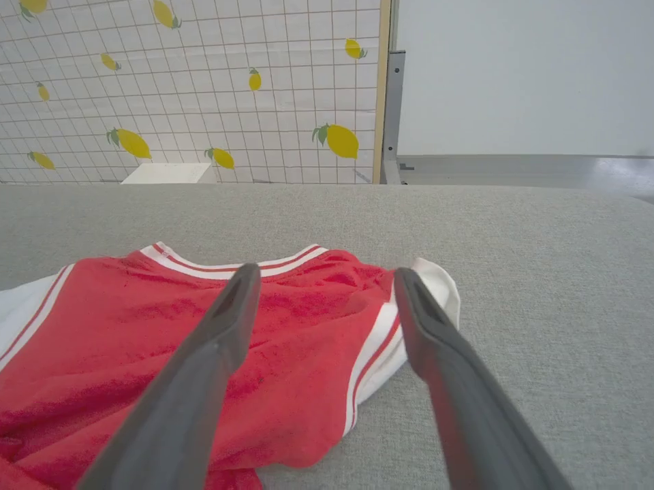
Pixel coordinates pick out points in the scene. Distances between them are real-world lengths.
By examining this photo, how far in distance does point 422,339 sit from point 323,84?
31.74 inches

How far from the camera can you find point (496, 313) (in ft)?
0.806

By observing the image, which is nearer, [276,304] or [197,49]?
[276,304]

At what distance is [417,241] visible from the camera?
31.0cm

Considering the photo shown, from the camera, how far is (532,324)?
23.8 cm

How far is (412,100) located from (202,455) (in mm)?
1047

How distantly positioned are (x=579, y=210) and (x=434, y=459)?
0.309 m

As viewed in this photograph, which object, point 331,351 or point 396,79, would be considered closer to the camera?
point 331,351

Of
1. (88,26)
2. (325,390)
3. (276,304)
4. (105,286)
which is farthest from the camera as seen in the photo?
(88,26)

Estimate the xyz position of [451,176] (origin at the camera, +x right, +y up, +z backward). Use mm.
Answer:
(410, 225, -1114)

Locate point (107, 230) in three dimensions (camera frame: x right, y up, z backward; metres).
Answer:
(-0.227, 0.015, -0.338)

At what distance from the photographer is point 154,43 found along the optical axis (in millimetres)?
748

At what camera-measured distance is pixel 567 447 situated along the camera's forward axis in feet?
0.587

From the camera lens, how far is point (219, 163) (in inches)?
37.28

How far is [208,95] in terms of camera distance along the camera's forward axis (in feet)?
2.694

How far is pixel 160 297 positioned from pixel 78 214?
0.211 metres

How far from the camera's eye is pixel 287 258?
287mm

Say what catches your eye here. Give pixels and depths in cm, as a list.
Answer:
- lemon-patterned tiled wall [151,88]: 81.9 cm
